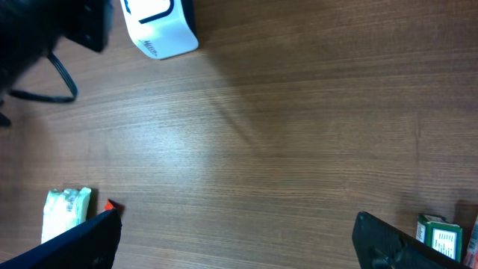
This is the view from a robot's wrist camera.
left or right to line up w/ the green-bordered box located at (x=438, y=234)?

right

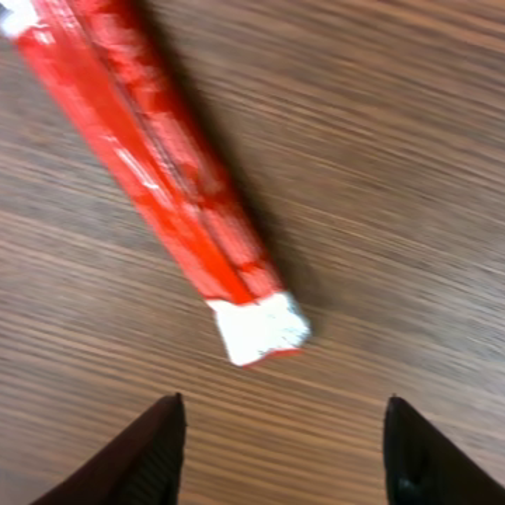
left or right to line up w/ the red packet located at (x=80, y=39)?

left

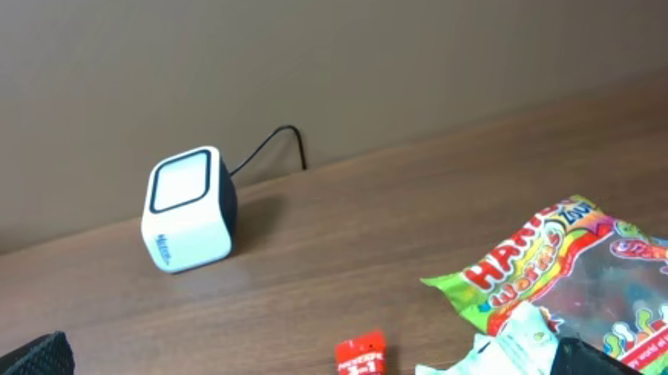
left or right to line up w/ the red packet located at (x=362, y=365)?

right

